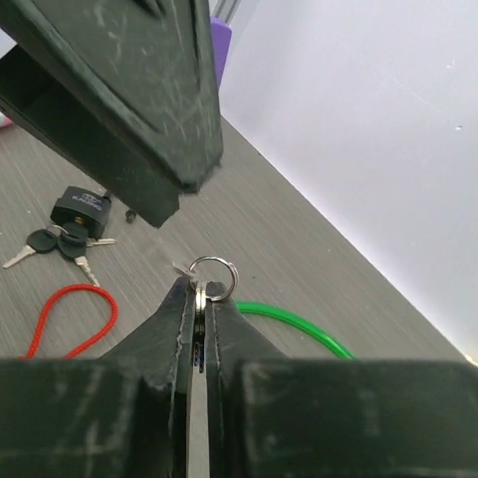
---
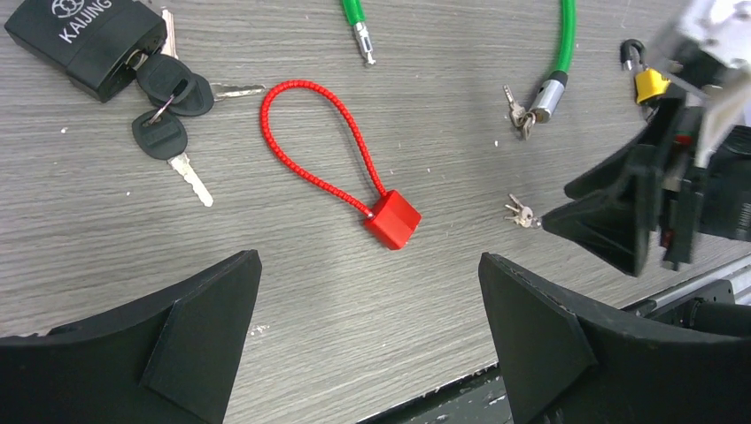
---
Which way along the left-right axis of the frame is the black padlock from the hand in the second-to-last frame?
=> Left
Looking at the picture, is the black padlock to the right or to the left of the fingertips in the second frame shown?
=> Left
